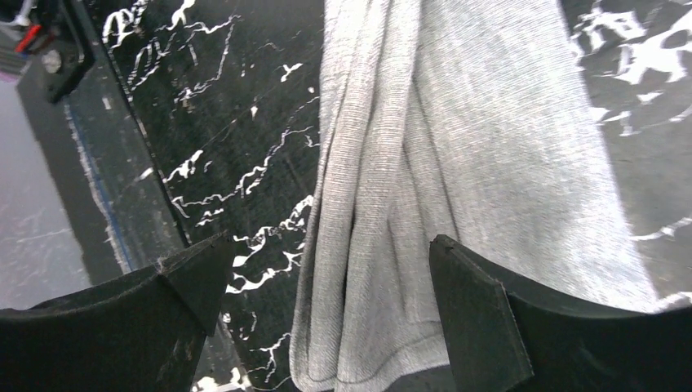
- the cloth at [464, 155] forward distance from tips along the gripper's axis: 38 millimeters
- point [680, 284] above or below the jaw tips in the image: Below
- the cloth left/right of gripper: Right
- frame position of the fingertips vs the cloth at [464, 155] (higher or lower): Lower
